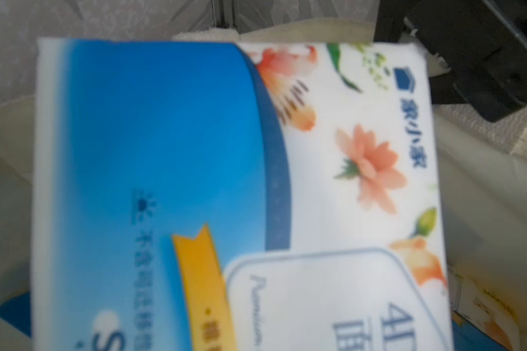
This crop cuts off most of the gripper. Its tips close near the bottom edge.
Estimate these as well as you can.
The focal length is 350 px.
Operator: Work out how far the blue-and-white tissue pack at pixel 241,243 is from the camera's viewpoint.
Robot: I'd say 5.9 cm.
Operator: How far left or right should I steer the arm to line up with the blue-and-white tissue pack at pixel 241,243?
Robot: Something like 0.5 cm left.
